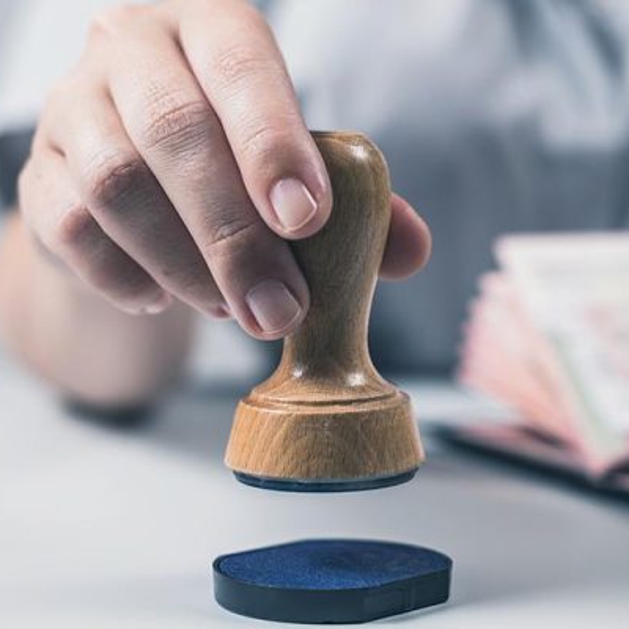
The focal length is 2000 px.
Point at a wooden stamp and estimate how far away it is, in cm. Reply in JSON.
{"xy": [332, 356], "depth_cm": 47.6}
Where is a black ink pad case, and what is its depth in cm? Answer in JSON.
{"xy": [332, 581], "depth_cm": 46.6}
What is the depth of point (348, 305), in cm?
47.7
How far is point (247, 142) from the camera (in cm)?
45.5
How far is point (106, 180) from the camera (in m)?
0.476
